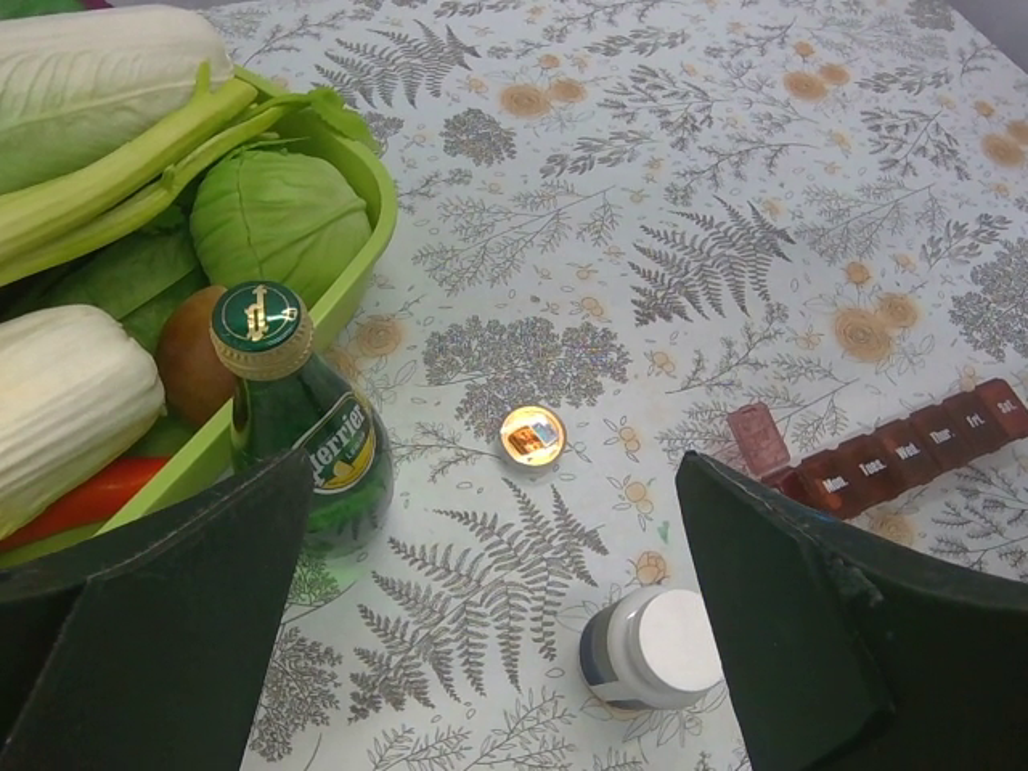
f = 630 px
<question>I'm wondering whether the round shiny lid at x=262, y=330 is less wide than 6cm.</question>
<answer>Yes.</answer>
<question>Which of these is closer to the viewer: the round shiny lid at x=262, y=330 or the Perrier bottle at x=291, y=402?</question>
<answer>Closer: the round shiny lid</answer>
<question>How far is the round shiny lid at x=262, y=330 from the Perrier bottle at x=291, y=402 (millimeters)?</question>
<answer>I'd say 36mm.</answer>
